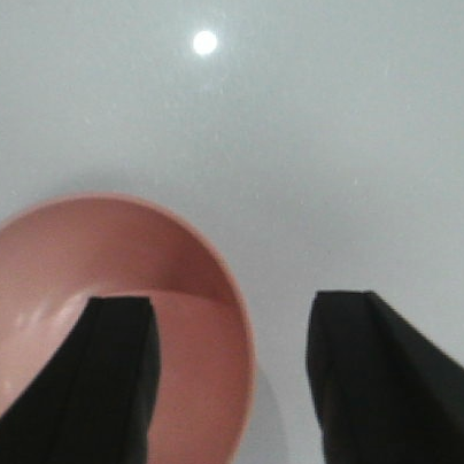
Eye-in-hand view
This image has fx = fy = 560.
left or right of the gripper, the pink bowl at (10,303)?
left

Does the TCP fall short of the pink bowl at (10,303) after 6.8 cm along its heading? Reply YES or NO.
YES

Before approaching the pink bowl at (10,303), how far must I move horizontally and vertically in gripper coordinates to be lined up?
9.4 cm to the left, 6.6 cm down

